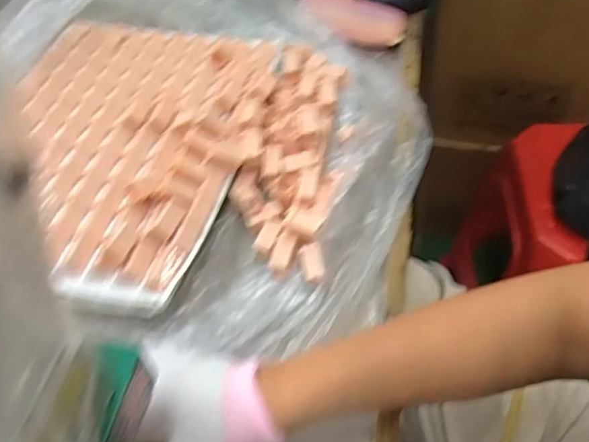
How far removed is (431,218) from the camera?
4.069 feet

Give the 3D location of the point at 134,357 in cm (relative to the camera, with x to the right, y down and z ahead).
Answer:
(-8.0, 6.9, 26.7)

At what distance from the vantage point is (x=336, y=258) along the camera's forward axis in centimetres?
50.0

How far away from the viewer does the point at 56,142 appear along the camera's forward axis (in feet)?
1.95

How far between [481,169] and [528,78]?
23.5 cm

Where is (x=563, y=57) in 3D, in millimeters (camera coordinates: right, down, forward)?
(452, -275, 838)

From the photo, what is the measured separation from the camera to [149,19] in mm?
735

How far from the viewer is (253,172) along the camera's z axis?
551mm

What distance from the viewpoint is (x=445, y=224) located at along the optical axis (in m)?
1.24

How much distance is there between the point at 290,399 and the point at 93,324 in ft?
0.74

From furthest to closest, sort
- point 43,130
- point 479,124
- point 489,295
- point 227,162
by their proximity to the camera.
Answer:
point 479,124 > point 43,130 > point 227,162 > point 489,295

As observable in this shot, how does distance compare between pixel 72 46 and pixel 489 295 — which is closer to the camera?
pixel 489 295

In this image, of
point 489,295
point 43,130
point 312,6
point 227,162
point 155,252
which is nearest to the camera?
point 489,295

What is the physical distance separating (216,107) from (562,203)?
0.48 meters

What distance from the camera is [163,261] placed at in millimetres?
476

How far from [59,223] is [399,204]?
33.7 centimetres

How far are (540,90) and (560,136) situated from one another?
5.39 inches

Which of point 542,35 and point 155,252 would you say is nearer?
point 155,252

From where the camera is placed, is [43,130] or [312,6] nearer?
[43,130]

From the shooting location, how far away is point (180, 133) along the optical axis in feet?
1.86

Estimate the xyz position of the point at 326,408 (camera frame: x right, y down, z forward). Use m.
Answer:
(0.022, 0.127, 0.343)

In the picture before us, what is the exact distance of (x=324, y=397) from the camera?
1.131 feet

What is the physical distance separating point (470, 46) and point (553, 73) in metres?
0.16
